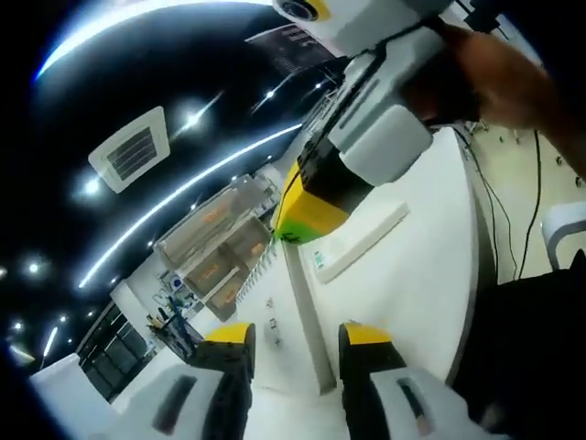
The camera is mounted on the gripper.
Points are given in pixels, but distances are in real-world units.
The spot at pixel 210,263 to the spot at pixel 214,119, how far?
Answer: 3133mm
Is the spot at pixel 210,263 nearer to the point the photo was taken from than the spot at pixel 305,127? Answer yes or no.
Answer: Yes
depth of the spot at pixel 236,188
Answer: 346mm
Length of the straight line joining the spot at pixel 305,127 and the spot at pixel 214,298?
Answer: 5639mm
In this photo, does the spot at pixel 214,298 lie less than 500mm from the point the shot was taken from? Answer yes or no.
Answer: Yes
